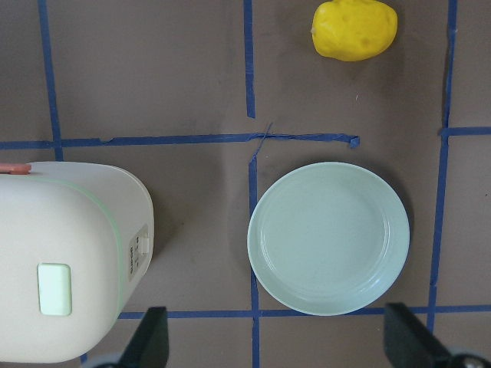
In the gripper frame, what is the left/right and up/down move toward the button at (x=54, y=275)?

Left: 6.5 inches, then down: 1.0 inches

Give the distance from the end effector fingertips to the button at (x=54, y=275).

Roughly 8.1 inches

